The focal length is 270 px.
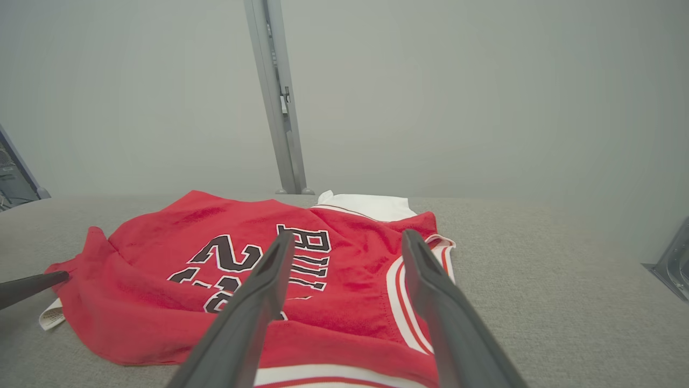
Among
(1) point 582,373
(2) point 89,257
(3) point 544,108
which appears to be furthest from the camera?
(3) point 544,108

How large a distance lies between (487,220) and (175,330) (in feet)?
1.143

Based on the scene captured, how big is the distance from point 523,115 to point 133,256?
700 millimetres

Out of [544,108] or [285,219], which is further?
[544,108]

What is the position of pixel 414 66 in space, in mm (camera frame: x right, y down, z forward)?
(145, -306, 539)

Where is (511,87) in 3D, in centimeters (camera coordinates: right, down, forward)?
(33.7, -25.7, 52.0)

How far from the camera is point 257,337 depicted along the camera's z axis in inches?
2.71

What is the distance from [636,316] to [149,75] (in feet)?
3.085

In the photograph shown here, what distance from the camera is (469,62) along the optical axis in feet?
1.692

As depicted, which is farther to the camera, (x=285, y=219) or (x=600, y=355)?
(x=285, y=219)

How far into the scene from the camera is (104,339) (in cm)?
18.9

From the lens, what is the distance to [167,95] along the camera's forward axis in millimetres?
656

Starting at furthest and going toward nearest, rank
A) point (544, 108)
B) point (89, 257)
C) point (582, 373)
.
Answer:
point (544, 108) > point (89, 257) > point (582, 373)

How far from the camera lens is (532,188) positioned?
2.013 feet

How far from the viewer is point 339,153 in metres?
0.670

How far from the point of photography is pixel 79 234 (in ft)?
1.140

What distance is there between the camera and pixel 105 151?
0.778 meters

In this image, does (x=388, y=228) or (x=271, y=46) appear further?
(x=271, y=46)

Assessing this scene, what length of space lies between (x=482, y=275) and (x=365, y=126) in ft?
1.525

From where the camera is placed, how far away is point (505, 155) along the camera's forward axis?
0.590 m

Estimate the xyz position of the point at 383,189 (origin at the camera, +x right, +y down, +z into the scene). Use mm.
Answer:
(105, -68, 695)

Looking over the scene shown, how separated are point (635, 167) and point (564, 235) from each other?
44.5 cm

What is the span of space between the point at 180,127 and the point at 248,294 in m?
0.785
